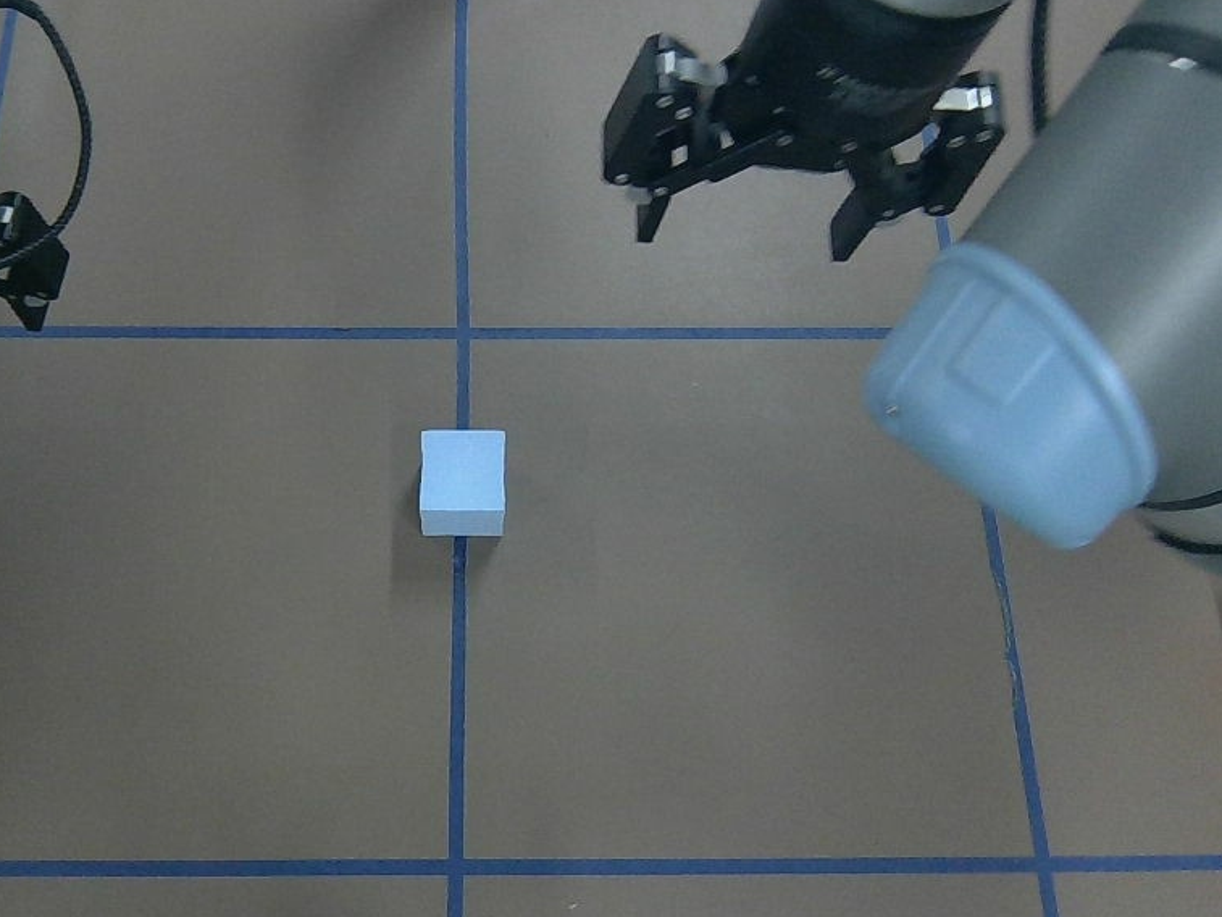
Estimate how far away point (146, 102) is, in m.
0.98
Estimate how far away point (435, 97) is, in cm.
98.0
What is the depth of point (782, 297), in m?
0.91
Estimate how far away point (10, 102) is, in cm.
97.2
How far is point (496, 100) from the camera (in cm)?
98.1
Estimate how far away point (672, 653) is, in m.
0.81
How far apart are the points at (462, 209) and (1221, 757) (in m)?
0.69
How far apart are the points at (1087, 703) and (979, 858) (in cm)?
13.9
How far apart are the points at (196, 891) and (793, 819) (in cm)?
40.5
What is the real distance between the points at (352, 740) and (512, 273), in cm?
39.0
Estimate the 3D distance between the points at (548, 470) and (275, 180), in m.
0.34
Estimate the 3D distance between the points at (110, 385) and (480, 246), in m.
0.32
